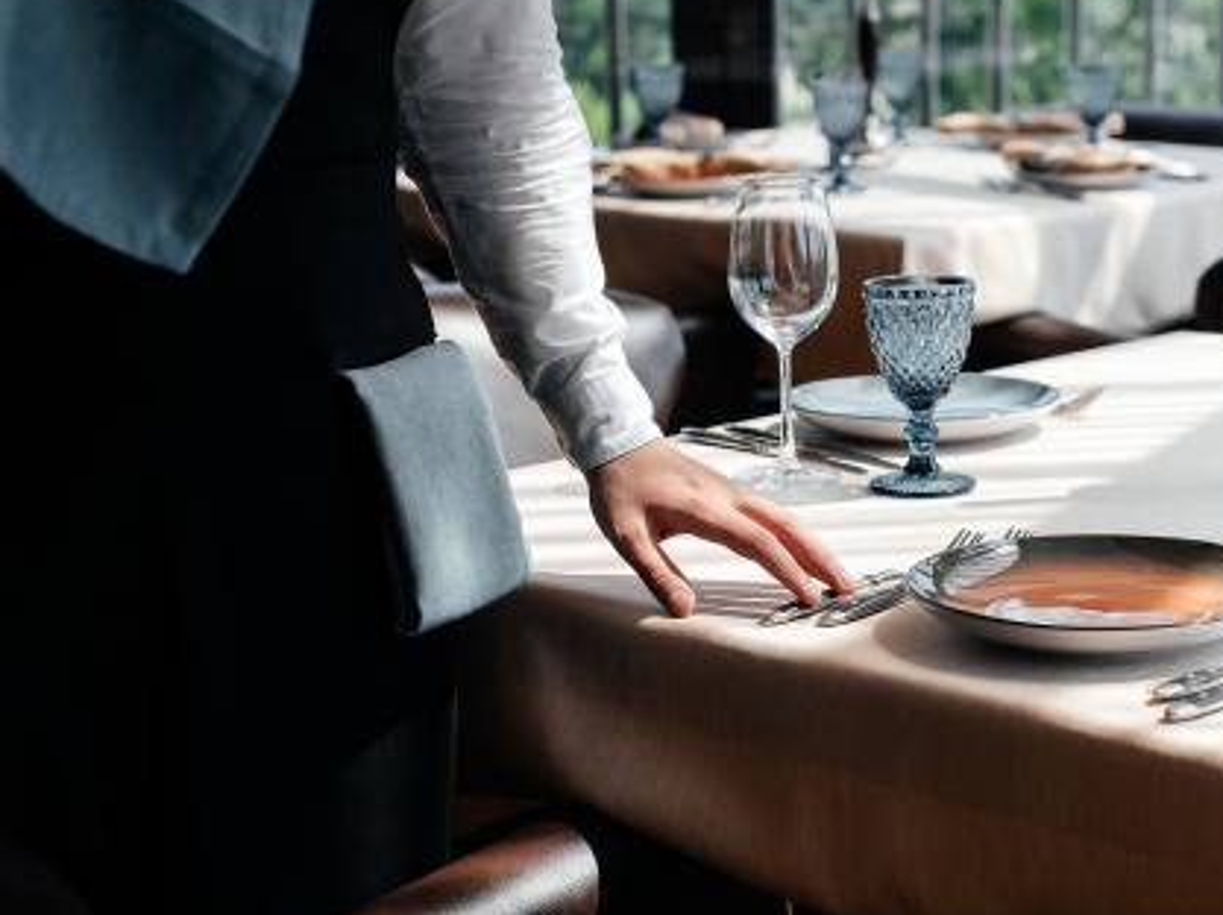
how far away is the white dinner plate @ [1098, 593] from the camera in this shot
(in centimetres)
The camera sees the white dinner plate @ [1098, 593] at a depth of 232.2 centimetres.
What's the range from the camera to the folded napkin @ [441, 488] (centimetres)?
The folded napkin @ [441, 488] has a depth from the camera of 228.0 centimetres.
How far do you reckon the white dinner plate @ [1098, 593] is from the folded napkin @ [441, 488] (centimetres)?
The distance from the white dinner plate @ [1098, 593] to the folded napkin @ [441, 488] is 38.3 centimetres.
